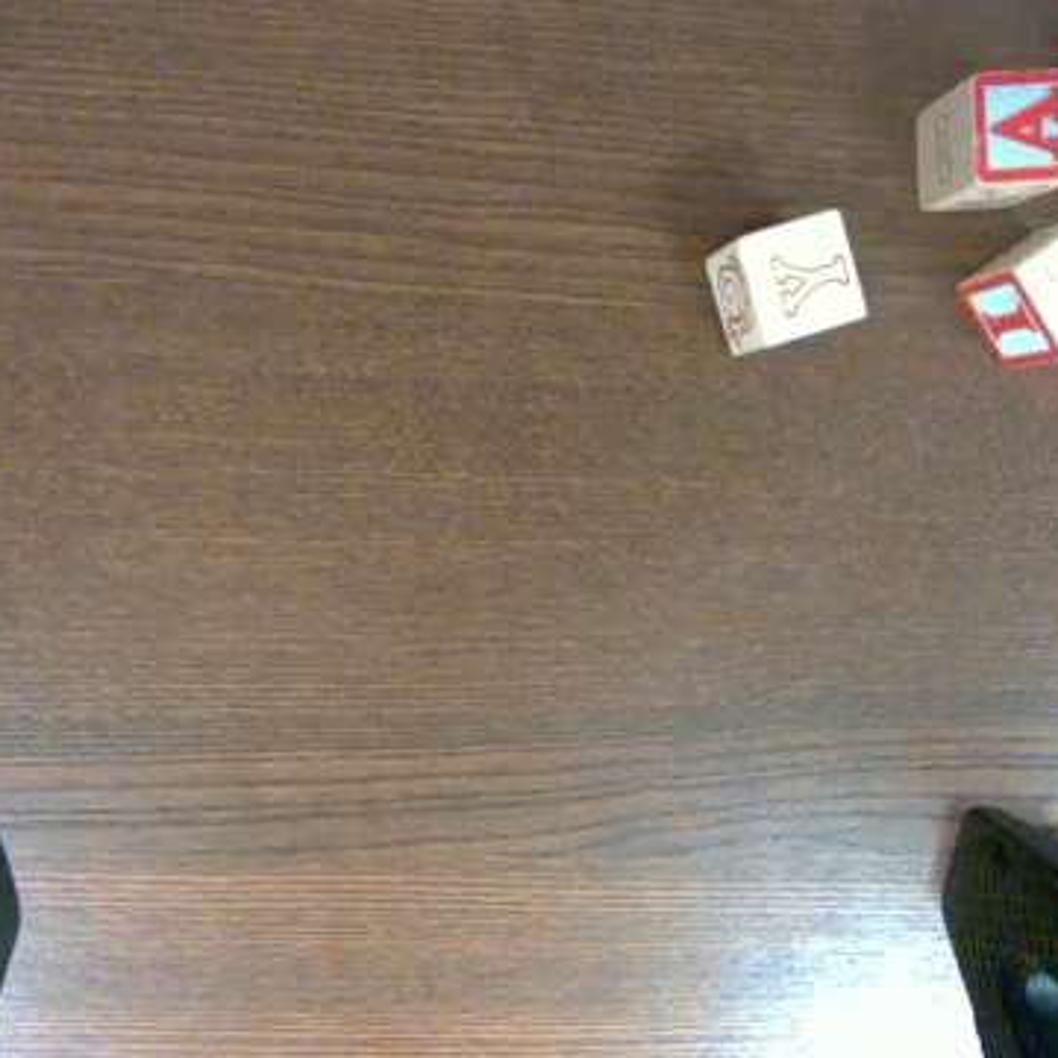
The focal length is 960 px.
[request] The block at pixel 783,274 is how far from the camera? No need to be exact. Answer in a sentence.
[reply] The depth is 26 centimeters.
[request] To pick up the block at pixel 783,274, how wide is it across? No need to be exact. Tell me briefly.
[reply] The block at pixel 783,274: about 4 centimeters.
